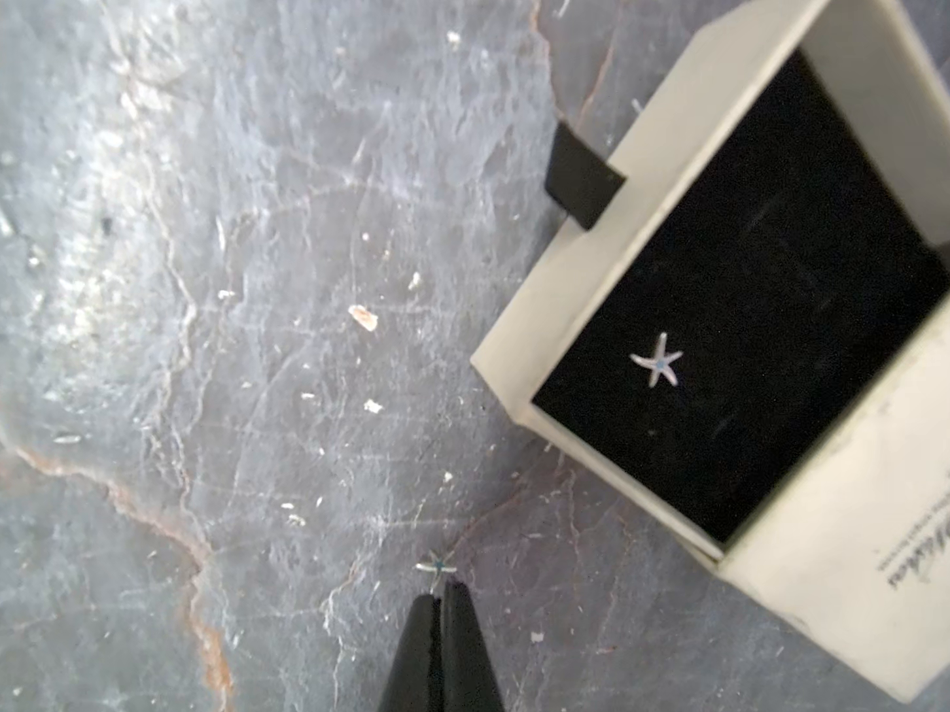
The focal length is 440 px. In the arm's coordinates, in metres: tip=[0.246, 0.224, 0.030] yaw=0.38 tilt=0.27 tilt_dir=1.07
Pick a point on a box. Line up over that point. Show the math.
Box: at (847, 456)
Spot straight below the gripper: (421, 563)
Error right in the image ≈ 0.074 m
Error up in the image ≈ 0.040 m
Image right, in the arm's axes = (cos(yaw), sin(yaw)) = (cos(0.38), sin(0.38)) = (0.929, 0.371)
Image up, in the arm's axes = (-sin(yaw), cos(yaw)) = (-0.371, 0.929)
Move = error right × image right + error up × image up = 0.074 × (0.929, 0.371) + 0.040 × (-0.371, 0.929) = (0.054, 0.065) m
Target = tip + move = (0.246, 0.224) + (0.054, 0.065) = (0.300, 0.289) m
Distance to move = √(0.054² + 0.065²) = 0.085 m
Lined up to begin with (within 0.02 m)? 0.085 ≥ 0.02, so no
